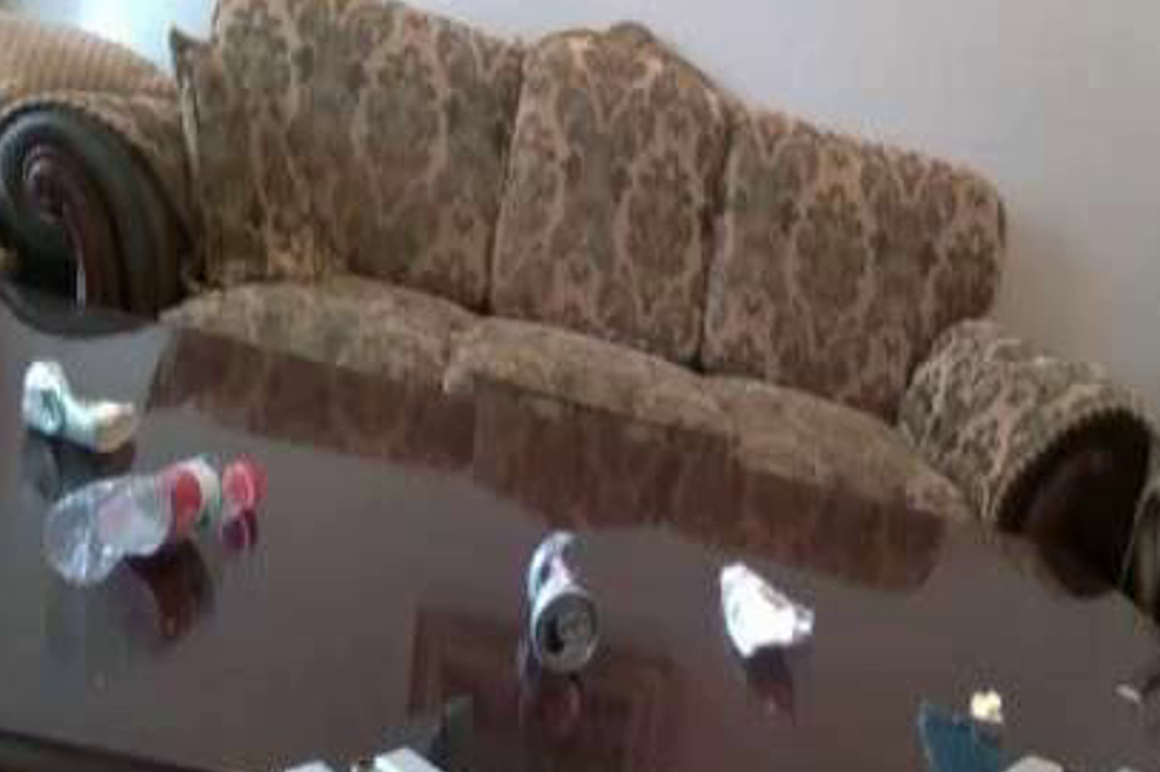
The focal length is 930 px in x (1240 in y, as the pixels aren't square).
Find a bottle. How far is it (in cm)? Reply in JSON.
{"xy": [135, 514], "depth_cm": 71.1}
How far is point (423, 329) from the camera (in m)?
1.911
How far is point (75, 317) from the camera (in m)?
1.264
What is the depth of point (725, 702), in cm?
79.1
